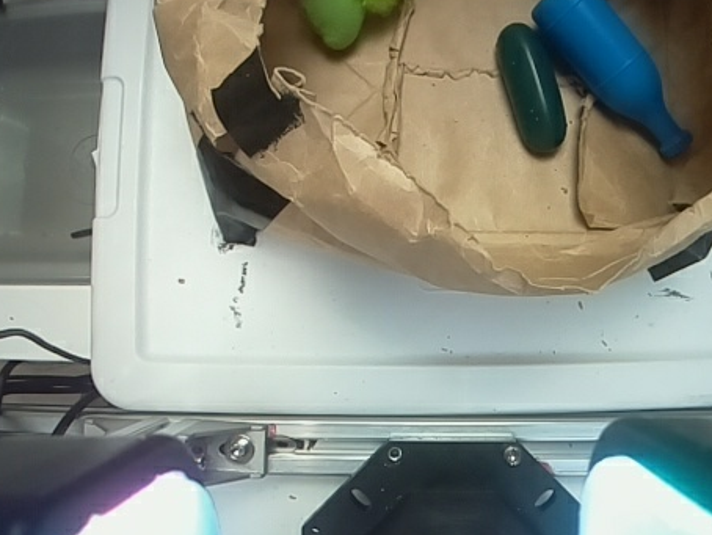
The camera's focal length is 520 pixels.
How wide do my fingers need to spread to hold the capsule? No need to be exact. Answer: Approximately 3cm
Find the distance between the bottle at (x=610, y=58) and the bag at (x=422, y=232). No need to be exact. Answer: Approximately 17cm
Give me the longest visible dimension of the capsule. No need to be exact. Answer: Approximately 7cm
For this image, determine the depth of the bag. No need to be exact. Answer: Approximately 16cm
